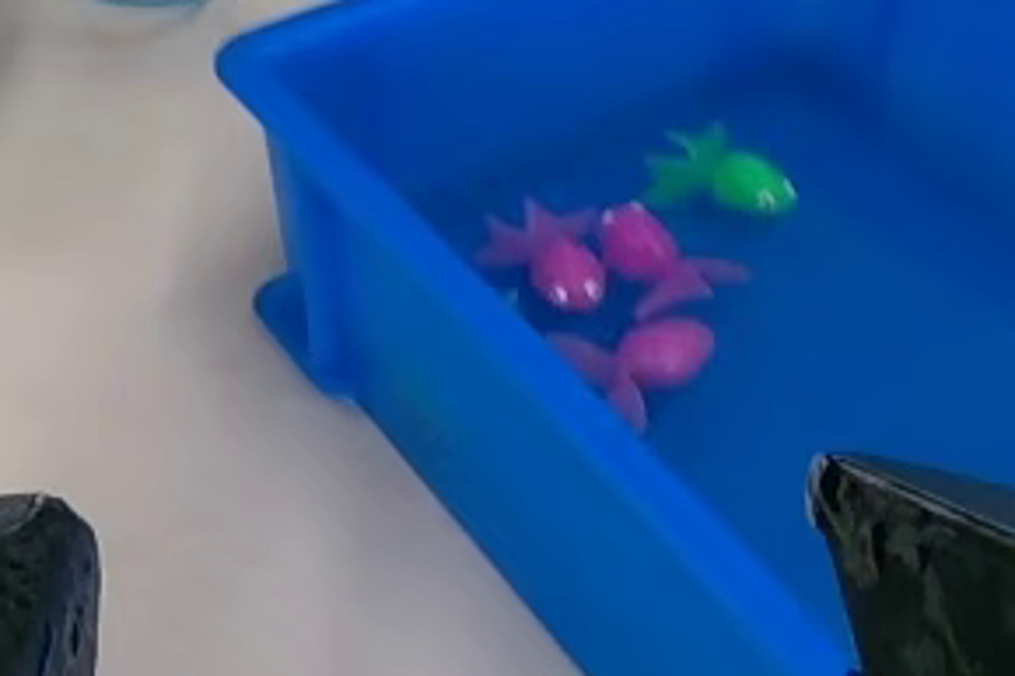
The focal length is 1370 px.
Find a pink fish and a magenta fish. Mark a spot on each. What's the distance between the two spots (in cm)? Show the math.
Pink fish: pixel (547, 246), depth ≈ 34.6 cm
Magenta fish: pixel (642, 253), depth ≈ 34.1 cm
Gap across the image ≈ 2.3 cm
Depth gap = 34.6 - 34.1 = 0.5 cm
Distance = √(gap across the image² + depth gap²) = √(2.3² + 0.5²) = 2.4 cm
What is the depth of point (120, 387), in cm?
36.1
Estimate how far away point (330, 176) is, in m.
0.273
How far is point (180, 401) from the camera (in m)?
0.354
